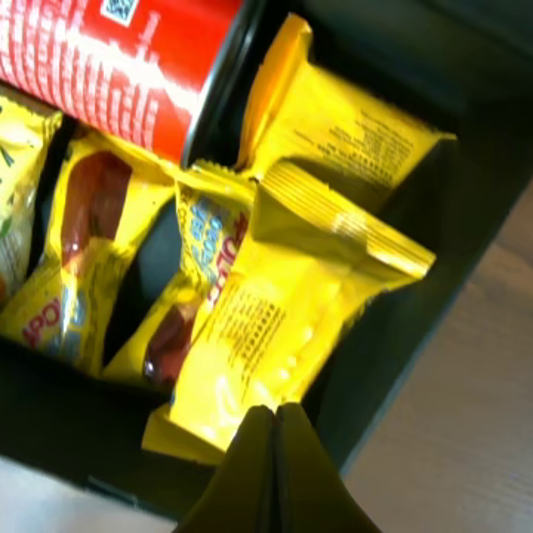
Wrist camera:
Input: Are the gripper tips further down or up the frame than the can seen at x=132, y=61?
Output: down
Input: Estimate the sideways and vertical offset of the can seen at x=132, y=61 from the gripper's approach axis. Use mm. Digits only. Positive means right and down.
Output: [-37, -67]
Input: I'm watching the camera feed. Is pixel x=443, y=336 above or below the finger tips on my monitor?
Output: above
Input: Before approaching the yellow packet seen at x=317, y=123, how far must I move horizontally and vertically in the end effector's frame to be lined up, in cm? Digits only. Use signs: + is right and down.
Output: [1.7, -4.5]
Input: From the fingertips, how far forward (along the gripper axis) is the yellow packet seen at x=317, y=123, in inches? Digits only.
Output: 4.2
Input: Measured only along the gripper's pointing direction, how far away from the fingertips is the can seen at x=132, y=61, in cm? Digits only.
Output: 6.8
